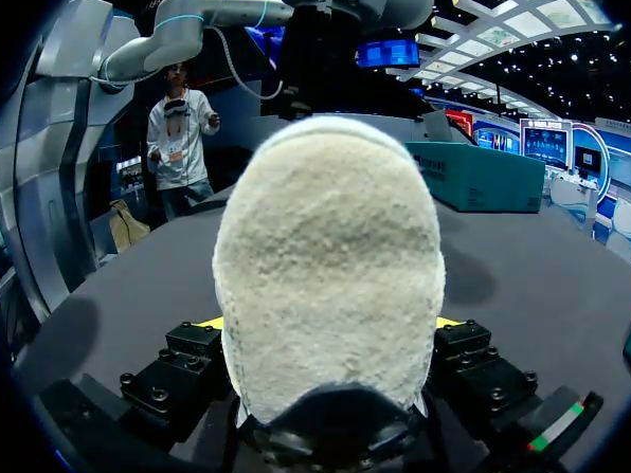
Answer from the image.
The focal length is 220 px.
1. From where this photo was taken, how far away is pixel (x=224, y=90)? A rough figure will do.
~2.2 meters
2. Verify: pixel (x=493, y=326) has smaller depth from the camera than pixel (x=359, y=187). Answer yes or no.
no
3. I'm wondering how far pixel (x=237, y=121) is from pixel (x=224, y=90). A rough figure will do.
~0.5 meters
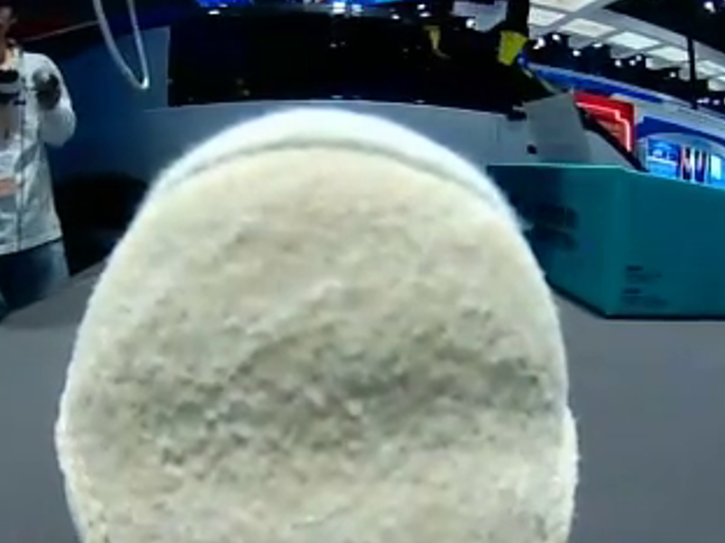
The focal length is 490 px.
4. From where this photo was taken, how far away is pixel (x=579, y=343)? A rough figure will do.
~0.4 meters
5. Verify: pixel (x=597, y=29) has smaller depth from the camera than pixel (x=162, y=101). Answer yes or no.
no
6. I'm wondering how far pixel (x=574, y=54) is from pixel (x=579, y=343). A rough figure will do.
~5.7 meters
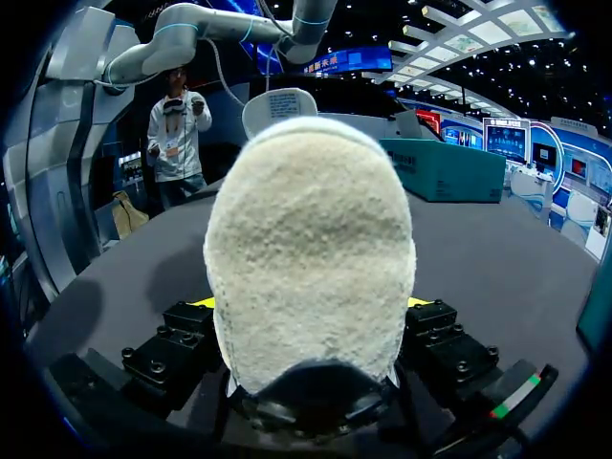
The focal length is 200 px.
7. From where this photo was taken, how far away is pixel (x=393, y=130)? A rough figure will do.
~2.5 meters
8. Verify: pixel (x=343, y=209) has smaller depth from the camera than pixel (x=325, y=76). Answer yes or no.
yes
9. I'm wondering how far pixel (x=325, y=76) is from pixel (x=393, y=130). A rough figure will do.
~1.2 meters
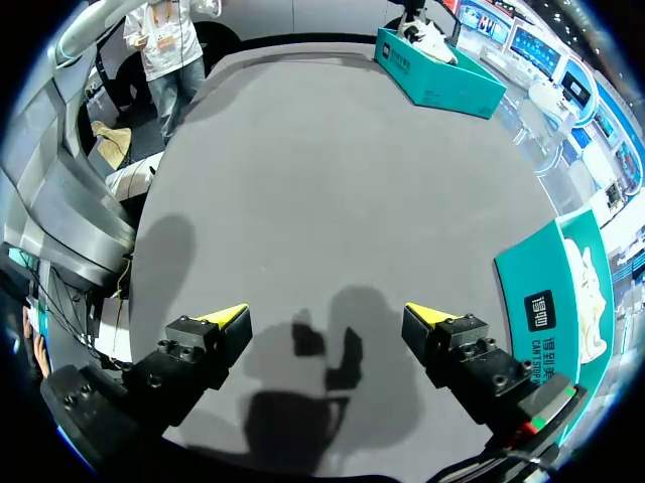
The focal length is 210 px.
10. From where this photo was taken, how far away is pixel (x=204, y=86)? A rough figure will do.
~0.5 meters
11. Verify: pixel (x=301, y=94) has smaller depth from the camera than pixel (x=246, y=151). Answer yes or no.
no
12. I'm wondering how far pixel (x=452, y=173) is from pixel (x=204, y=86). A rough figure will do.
~0.8 meters
